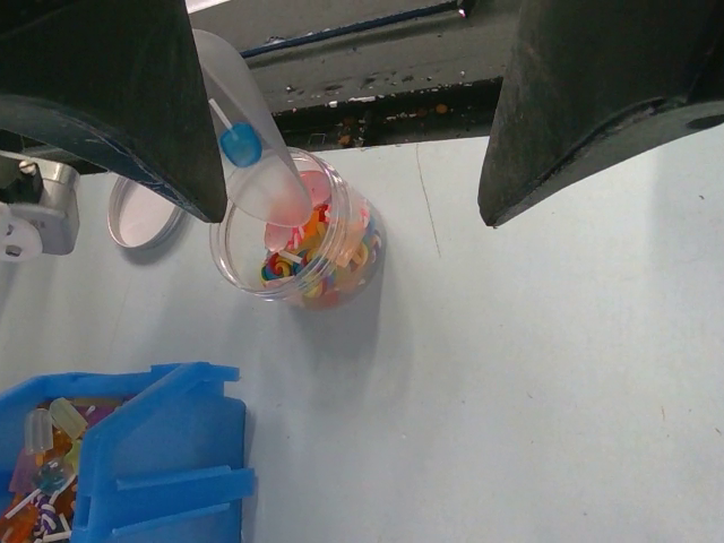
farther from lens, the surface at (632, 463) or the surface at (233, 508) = the surface at (233, 508)
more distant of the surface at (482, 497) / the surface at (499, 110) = the surface at (482, 497)
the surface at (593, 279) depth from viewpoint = 23.8 centimetres
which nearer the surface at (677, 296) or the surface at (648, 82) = the surface at (648, 82)
